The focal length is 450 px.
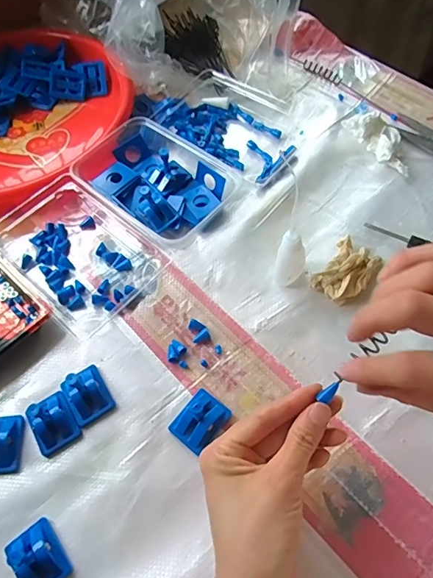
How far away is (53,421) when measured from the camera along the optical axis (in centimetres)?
37.3

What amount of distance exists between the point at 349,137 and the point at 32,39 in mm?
449

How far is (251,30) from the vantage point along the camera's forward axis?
1.916 ft

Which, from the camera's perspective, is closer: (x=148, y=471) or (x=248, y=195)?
(x=148, y=471)

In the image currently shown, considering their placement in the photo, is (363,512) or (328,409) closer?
(328,409)

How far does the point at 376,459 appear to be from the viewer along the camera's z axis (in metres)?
0.35

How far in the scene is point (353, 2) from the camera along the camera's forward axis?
1423 mm

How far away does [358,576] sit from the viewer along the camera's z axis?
32.1 cm

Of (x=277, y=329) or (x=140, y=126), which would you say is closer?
(x=277, y=329)

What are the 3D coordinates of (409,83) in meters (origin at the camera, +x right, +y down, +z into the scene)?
(0.247, -0.264, 0.573)

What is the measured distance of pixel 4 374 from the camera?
1.362ft

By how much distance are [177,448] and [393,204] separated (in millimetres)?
329

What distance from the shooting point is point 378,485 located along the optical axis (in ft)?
1.13

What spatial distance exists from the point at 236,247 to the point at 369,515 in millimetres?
259

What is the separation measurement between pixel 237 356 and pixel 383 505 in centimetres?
15.8

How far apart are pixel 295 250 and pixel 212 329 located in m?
0.10

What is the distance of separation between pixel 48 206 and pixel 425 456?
0.44 m

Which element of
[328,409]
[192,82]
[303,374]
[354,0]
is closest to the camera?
[328,409]

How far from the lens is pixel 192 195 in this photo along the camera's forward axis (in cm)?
48.7

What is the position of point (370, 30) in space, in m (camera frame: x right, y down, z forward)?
(0.532, -0.895, 1.537)

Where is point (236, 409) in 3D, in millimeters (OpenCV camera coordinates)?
(17, 100, 381)

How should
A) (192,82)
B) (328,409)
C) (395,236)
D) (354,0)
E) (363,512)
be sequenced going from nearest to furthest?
(328,409)
(363,512)
(395,236)
(192,82)
(354,0)

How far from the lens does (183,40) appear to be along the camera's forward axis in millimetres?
623
